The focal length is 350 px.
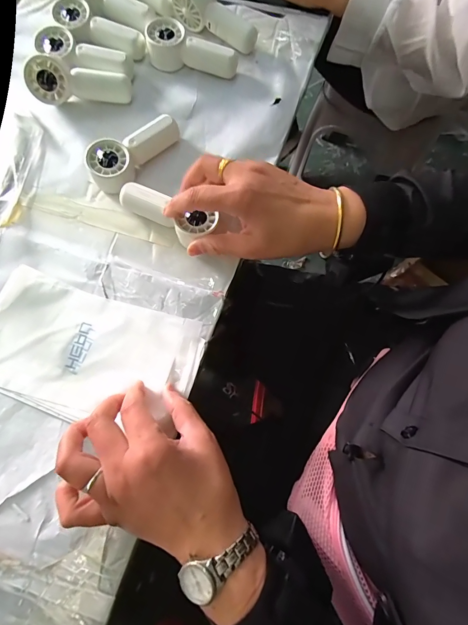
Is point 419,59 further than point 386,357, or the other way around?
point 419,59

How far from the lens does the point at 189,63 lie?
1.374 ft

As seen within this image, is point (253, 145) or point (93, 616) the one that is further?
point (253, 145)

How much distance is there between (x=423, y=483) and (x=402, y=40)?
505mm

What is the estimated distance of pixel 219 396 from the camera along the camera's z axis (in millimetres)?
1036

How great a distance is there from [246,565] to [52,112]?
503 mm

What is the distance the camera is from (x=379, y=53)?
0.465 meters

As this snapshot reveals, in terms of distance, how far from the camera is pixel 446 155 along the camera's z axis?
4.092 ft

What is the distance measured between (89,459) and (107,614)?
0.151m

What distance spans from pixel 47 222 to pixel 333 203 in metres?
0.304

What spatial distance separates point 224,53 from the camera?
0.403 meters

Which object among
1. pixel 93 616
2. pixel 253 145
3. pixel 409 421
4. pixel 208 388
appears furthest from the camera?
pixel 208 388

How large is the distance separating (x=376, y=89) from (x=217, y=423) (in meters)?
0.871

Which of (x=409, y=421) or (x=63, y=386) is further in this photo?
(x=63, y=386)

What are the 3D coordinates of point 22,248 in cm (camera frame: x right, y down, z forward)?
(-22.9, -7.0, 37.5)

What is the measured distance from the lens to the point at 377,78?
0.563 meters

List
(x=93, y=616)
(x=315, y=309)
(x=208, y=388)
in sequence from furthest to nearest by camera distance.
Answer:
1. (x=208, y=388)
2. (x=315, y=309)
3. (x=93, y=616)

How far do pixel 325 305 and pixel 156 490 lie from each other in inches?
11.78

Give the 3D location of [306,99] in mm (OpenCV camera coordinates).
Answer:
(283, -833, 1342)

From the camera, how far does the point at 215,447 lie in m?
0.281

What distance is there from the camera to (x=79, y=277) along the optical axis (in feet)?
1.192

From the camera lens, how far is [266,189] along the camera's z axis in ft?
0.953

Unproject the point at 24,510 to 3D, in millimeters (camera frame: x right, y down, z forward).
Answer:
(-187, 176, 312)
